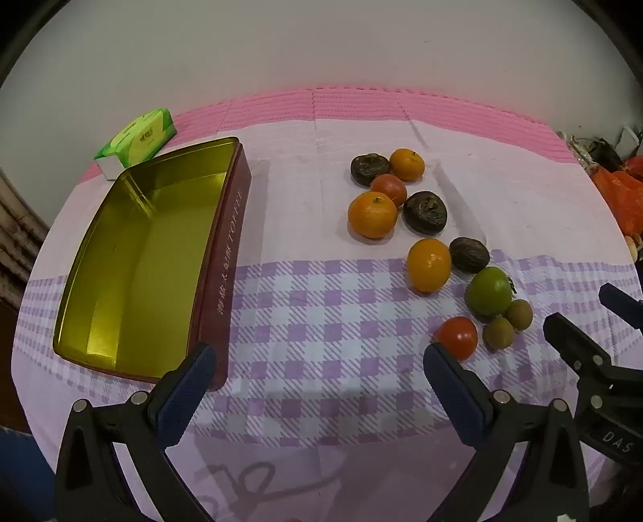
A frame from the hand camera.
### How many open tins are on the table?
One

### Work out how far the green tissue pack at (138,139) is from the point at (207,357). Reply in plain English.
They're about 392 mm apart.

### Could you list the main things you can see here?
Open tin, green pack, assorted fruit, tomatoes, tablecloth, grippers

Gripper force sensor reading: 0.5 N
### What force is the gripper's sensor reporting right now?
0.5 N

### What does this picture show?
Two black robot grippers reach over a round table with a checked cloth, holding an open gold-lined tin, a green pack and a group of fruit and tomatoes.

